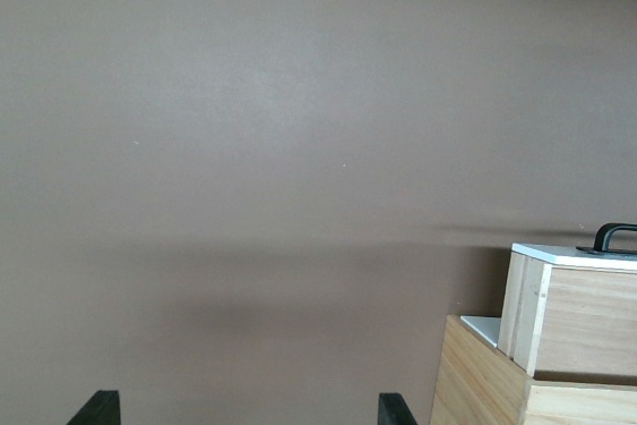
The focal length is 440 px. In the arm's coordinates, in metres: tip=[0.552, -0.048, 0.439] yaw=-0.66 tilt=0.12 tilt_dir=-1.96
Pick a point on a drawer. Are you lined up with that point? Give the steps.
Drawer: at (580, 323)
Going straight down, the gripper lands at: (260, 215)
Offset right in the picture ≈ 0.340 m
Offset up in the picture ≈ -0.097 m
Picture right, in the arm's axes = (cos(yaw), sin(yaw)) = (cos(-0.66), sin(-0.66)) = (0.790, -0.613)
Picture up, in the arm's axes = (-sin(yaw), cos(yaw)) = (0.613, 0.790)
Move = offset right * picture right + offset up * picture up = 0.340 * (0.790, -0.613) + (-0.097) * (0.613, 0.790) = (0.209, -0.285) m
New position = tip + move = (0.552, -0.048) + (0.209, -0.285) = (0.761, -0.333) m
Distance to move = sqrt(0.209^2 + (-0.285)^2) = 0.353 m
Lined up (within 0.02 m)? 0.353 >= 0.02, so no
